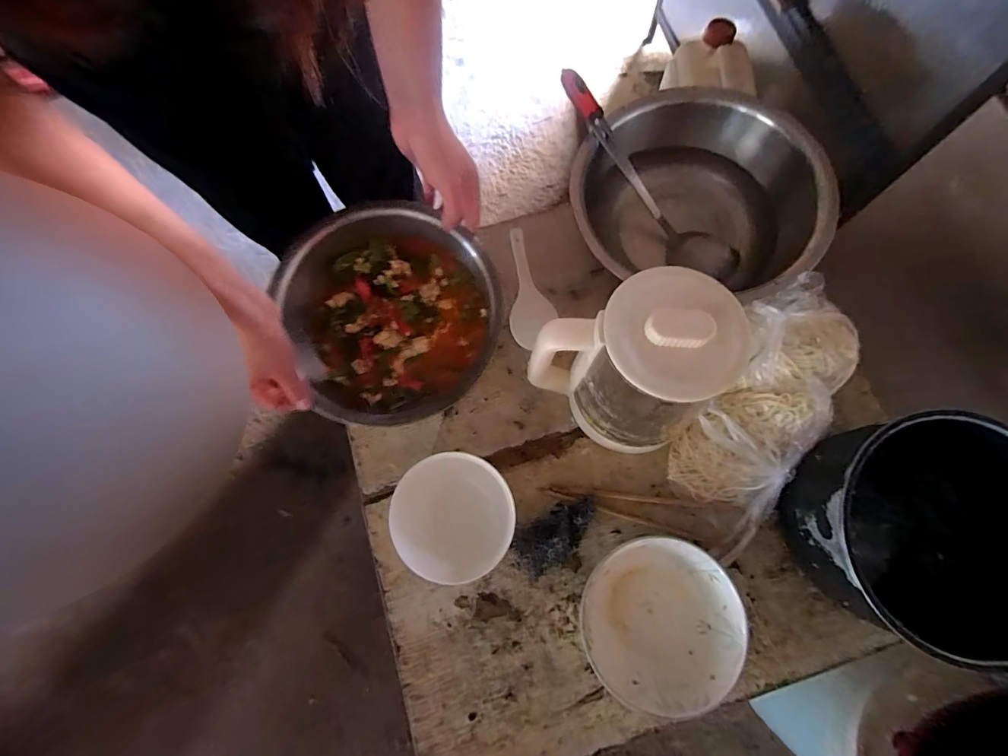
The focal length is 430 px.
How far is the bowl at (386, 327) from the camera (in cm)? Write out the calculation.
Endpoints: (267, 292), (501, 292)
True size ~ 28.3 cm
Size in the image = 501 - 267 = 234 px
Distance = focal length * true size / size in the image = 430 * 28.3 / 234 = 52.0 cm
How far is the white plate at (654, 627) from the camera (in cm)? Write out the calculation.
Endpoints: (663, 536), (663, 718)
True size ~ 20.4 cm
Size in the image = 718 - 536 = 182 px
Distance = focal length * true size / size in the image = 430 * 20.4 / 182 = 48.2 cm
